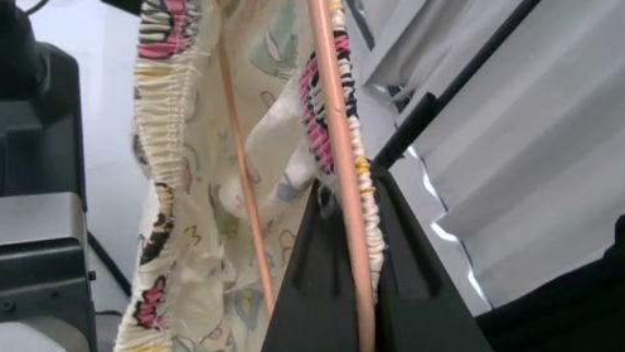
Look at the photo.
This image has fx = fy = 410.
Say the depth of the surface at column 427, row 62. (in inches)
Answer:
roughly 71.8 inches
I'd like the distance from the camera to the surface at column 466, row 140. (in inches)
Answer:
roughly 63.3 inches
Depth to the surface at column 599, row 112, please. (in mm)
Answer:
roughly 1154 millimetres
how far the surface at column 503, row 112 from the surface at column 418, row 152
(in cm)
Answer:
roughly 49.2 centimetres
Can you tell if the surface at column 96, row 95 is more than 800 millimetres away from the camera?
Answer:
yes
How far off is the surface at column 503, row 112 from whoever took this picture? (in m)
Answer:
roughly 1.446 metres
